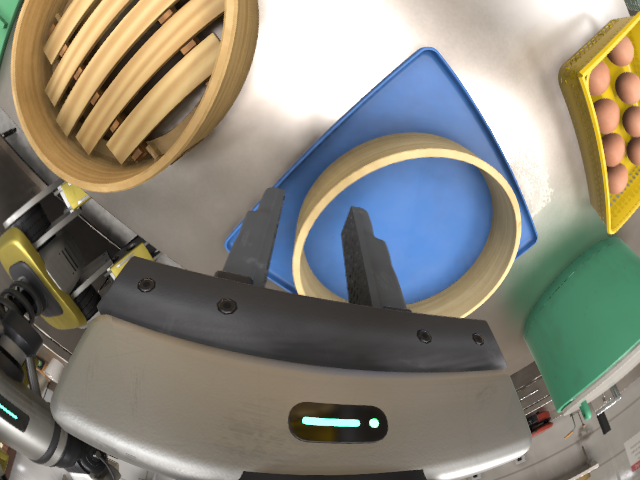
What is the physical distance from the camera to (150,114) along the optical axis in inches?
7.65

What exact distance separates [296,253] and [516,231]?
0.227 m

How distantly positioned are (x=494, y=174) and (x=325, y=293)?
0.235 meters

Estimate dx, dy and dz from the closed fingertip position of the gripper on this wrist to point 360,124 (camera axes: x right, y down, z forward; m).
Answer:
(0.040, -0.090, 0.079)

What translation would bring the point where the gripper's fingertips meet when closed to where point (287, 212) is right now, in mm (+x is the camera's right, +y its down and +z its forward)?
(-31, -14, 132)

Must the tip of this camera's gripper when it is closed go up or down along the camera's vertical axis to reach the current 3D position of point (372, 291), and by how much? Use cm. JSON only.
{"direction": "down", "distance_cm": 3.4}

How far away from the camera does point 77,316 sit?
42.1 centimetres

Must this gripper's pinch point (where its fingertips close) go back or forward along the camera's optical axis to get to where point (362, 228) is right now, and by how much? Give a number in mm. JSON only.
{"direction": "back", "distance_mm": 21}

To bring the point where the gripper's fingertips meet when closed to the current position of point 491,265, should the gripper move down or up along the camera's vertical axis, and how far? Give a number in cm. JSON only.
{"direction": "down", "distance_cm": 4.7}

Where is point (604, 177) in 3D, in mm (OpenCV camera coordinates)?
(336, -74, 187)

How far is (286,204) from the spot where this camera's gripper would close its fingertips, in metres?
0.132

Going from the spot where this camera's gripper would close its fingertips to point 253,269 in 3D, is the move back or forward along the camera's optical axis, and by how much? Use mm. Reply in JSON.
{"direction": "back", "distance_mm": 65}

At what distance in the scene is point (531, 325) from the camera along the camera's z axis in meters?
0.405

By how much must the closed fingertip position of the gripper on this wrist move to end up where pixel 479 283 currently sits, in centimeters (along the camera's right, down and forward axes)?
(20.8, 7.1, 15.3)

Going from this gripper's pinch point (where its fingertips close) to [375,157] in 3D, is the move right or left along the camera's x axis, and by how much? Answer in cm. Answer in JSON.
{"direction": "right", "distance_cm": 4.6}

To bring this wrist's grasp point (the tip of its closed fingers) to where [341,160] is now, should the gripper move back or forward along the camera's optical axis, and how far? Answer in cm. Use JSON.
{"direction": "forward", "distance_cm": 8.6}

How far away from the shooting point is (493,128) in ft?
0.748

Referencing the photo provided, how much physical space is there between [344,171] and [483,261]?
0.753 ft

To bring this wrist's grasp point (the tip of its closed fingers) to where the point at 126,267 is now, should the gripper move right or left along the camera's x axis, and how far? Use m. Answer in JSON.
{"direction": "left", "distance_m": 0.046}

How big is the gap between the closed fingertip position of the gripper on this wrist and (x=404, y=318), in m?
0.094
